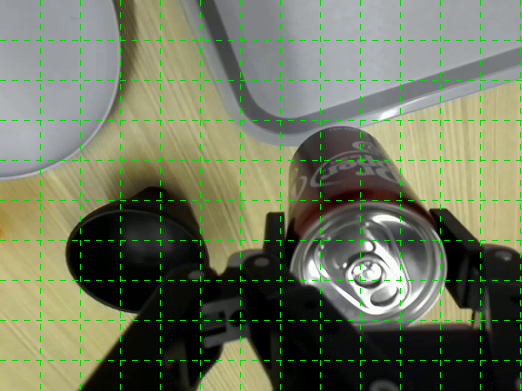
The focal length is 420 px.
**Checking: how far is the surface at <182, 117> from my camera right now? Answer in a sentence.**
The surface at <182, 117> has a depth from the camera of 36.2 centimetres.

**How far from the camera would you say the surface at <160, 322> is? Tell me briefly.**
The surface at <160, 322> is at a depth of 9.9 centimetres.

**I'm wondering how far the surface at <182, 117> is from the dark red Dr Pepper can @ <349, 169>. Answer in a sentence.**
The estimated distance from the surface at <182, 117> to the dark red Dr Pepper can @ <349, 169> is 23.4 centimetres.

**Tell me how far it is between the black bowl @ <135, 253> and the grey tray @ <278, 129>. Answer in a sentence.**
Measured point to point, the black bowl @ <135, 253> and the grey tray @ <278, 129> are 19.2 centimetres apart.

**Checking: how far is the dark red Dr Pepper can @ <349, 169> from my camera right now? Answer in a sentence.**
The photo places the dark red Dr Pepper can @ <349, 169> at a depth of 15.8 centimetres.

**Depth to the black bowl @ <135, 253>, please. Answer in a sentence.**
The range from the camera to the black bowl @ <135, 253> is 42.0 centimetres.

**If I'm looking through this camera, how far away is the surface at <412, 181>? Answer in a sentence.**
The estimated depth of the surface at <412, 181> from the camera is 39.3 centimetres.

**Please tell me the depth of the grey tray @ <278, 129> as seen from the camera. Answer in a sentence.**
The grey tray @ <278, 129> lies at roughly 35.2 centimetres from the camera.

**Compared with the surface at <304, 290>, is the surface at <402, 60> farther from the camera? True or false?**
True.

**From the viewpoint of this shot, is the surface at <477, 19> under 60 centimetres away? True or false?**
True.

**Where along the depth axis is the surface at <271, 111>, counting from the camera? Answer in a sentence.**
The camera sees the surface at <271, 111> at a depth of 35.3 centimetres.

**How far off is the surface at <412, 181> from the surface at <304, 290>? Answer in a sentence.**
Taking depth into account, the surface at <304, 290> and the surface at <412, 181> are 32.2 centimetres apart.

